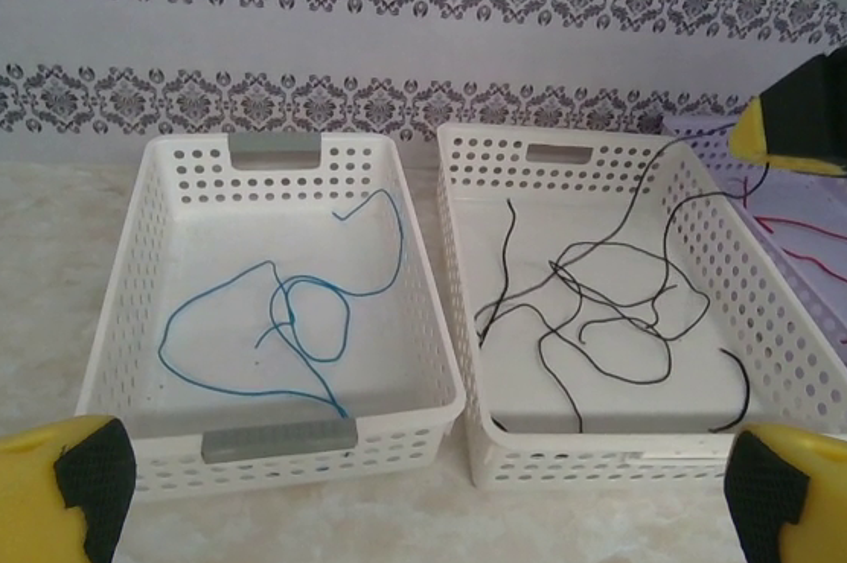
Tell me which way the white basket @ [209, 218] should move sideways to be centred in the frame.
right
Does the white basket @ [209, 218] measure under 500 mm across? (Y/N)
Y.
